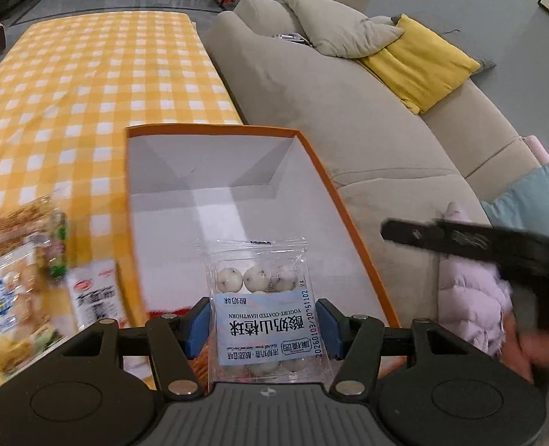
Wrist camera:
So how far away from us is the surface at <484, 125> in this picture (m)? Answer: 0.812
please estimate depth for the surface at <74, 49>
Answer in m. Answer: 0.477
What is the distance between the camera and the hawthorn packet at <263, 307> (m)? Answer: 0.132
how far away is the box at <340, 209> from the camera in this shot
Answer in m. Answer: 0.306
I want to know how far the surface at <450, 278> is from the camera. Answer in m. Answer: 0.437
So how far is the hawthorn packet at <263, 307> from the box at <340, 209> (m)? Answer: 0.198
